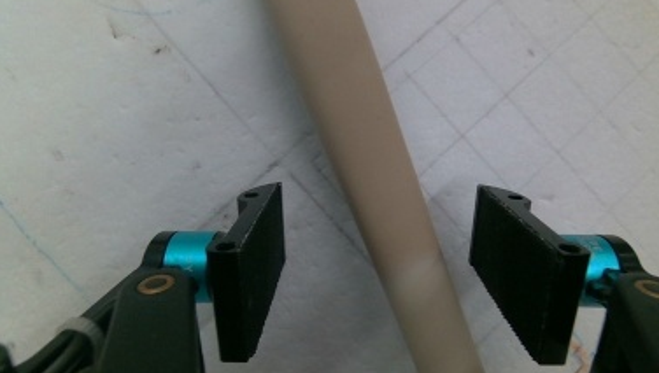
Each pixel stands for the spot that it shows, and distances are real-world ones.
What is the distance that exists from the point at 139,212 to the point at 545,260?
4.01 inches

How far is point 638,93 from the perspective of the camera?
0.119m

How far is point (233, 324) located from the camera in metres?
0.066

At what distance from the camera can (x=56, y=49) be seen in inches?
4.46

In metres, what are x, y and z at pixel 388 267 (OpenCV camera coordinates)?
(0.012, 0.017, 0.078)

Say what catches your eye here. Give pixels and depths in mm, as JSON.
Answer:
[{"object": "spoon handle", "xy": [382, 184], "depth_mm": 78}]

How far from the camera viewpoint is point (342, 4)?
87 mm

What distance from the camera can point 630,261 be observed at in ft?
0.230

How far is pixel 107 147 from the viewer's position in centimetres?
11.1

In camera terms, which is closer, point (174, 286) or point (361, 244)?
point (174, 286)

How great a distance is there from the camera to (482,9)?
120 mm

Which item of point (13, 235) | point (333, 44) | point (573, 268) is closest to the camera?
point (573, 268)

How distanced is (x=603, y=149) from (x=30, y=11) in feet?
0.584

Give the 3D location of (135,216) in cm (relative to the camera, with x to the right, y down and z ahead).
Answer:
(-5.5, 0.8, 10.9)

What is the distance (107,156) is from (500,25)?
0.126 meters

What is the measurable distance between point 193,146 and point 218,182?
13 mm

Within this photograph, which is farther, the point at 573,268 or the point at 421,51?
the point at 421,51

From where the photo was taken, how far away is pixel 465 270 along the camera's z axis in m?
0.111
